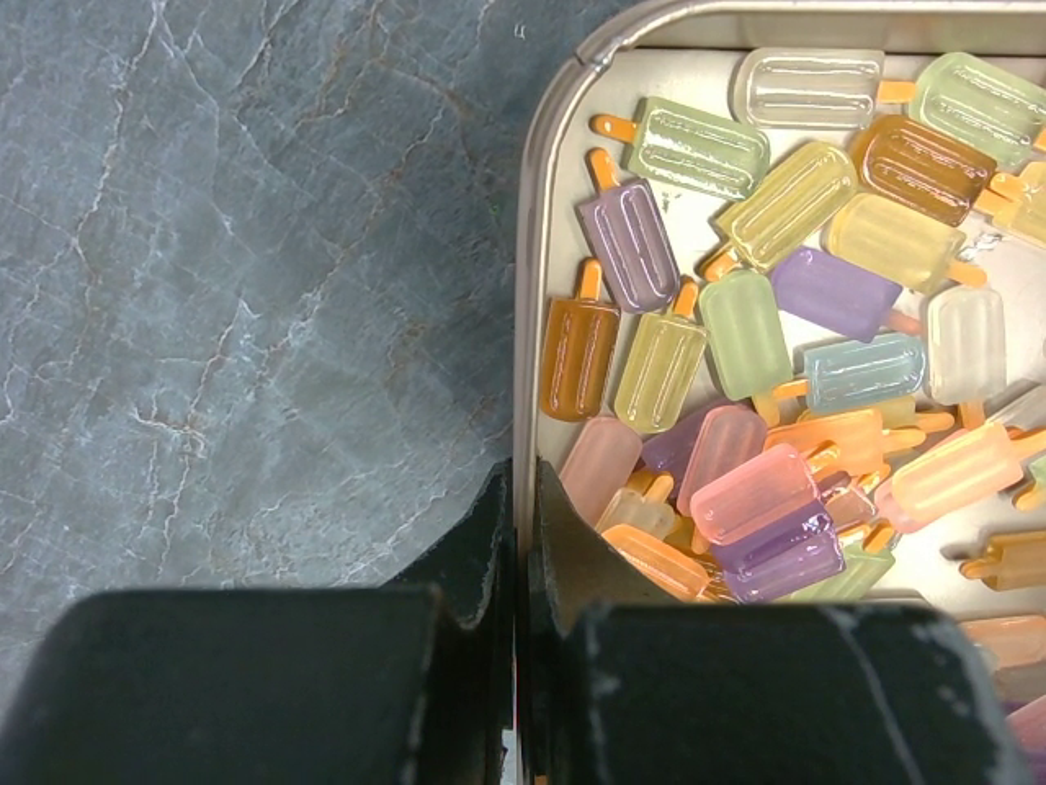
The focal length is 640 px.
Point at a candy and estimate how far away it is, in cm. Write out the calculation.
Pixel: (837, 295)
Edge pixels: (817, 324), (845, 261)
Apparent size = sqrt((845 - 817)**2 + (324 - 261)**2) = 69 px
True size ~ 1.5 cm
Distance = focal length * true size / apparent size = 640 * 1.5 / 69 = 13.9 cm
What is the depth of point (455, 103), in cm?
14.6
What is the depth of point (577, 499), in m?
0.156
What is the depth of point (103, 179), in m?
0.156
